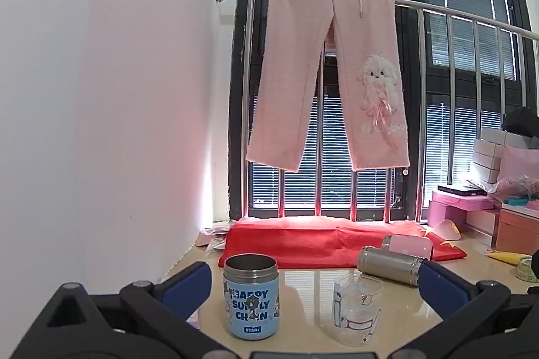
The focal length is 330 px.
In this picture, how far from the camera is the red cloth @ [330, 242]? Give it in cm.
89.3 cm

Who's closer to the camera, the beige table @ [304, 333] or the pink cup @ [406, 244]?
The beige table

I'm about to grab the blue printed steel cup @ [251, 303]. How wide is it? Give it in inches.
3.0 in

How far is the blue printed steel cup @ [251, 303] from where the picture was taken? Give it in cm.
42.1 cm

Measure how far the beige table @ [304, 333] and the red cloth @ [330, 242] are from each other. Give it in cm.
43.4 cm

